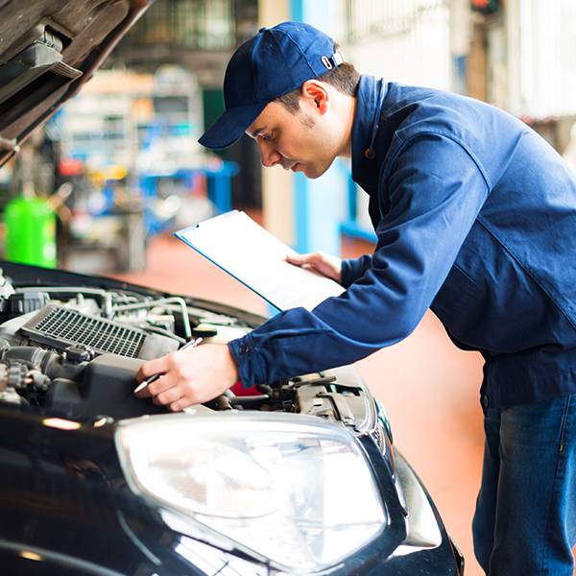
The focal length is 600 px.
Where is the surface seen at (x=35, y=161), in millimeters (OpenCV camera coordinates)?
(-2675, -1335, 6305)

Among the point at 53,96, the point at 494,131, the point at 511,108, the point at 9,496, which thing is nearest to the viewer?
the point at 9,496

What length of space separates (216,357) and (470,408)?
7.54ft

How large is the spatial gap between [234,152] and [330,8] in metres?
11.3

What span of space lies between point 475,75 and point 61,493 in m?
6.54

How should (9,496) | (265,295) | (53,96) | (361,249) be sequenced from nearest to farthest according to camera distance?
(9,496) → (265,295) → (53,96) → (361,249)

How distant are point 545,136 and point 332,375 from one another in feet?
15.0

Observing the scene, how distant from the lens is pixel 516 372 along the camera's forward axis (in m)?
1.17

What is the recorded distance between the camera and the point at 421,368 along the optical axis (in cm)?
358

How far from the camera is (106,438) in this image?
806 mm

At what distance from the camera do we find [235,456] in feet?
2.88

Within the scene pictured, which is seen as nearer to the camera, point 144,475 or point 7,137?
point 144,475

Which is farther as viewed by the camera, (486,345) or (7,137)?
(7,137)

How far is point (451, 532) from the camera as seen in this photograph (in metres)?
1.92

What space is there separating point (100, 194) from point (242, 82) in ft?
21.1

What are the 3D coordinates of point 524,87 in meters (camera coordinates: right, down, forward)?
(2.21, -1.87, 5.56)

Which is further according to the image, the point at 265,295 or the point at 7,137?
the point at 7,137

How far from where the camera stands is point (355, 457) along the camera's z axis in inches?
39.2

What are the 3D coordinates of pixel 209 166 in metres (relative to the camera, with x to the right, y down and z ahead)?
(-1.40, -2.18, 10.68)

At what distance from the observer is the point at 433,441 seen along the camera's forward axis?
2596 millimetres

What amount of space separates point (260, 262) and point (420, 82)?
606 cm

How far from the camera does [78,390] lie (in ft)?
3.55

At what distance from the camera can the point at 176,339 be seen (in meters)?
1.47
